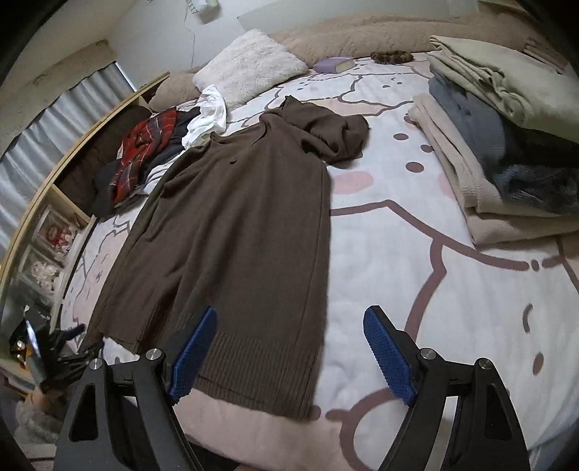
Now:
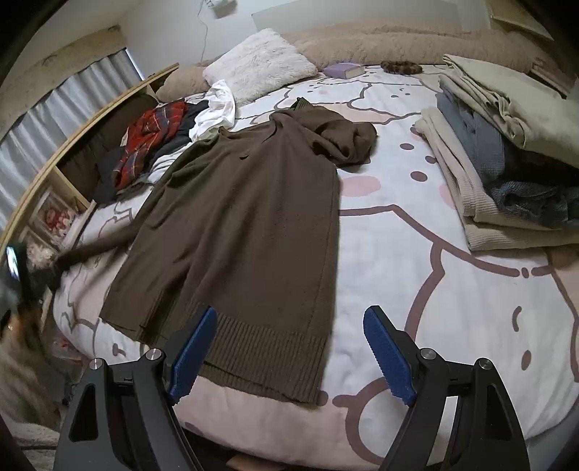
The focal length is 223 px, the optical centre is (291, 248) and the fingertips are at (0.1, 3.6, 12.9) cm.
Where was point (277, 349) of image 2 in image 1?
[267, 363]
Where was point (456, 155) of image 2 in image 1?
[453, 142]
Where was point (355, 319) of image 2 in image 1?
[349, 326]
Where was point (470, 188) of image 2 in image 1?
[470, 176]
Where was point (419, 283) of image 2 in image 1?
[418, 284]
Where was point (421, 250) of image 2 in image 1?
[419, 247]
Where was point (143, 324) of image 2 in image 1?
[139, 337]
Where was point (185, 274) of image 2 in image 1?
[177, 287]
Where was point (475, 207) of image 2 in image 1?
[477, 196]
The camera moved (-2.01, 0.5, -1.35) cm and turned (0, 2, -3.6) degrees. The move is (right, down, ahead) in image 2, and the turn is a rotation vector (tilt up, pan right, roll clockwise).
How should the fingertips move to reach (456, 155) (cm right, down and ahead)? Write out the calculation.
In image 1: (453, 142)
Lens distortion: too large to triangulate
Estimated depth: about 19.5 cm
Right of the camera: about 19.6 cm
Down from the camera: about -11.0 cm
Offset = (right, down, depth) - fingertips = (19.6, -11.0, 19.5) - (0.1, 3.6, 12.9) = (19.5, -14.6, 6.6) cm
Would closing now pinch that exact spot? no
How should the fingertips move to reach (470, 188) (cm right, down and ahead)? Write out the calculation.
In image 1: (470, 176)
Lens distortion: too large to triangulate
Estimated depth: about 16.6 cm
Right of the camera: about 18.2 cm
Down from the camera: about -6.0 cm
Offset = (right, down, depth) - fingertips = (18.2, -6.0, 16.6) - (0.1, 3.6, 12.9) = (18.1, -9.6, 3.7) cm
Would closing now pinch that exact spot? no
